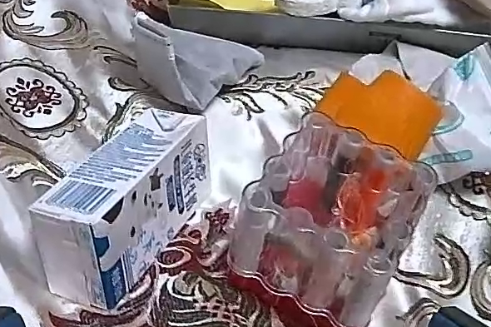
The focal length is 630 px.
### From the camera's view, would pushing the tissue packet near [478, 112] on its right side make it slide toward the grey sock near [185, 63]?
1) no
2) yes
2) yes

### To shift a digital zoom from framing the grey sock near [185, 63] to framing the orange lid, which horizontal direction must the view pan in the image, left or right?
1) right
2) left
1) right

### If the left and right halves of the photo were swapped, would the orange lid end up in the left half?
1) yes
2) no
1) yes

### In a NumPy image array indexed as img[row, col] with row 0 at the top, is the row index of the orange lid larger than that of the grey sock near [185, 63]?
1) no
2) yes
2) yes

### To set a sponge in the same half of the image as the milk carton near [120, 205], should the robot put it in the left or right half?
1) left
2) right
1) left

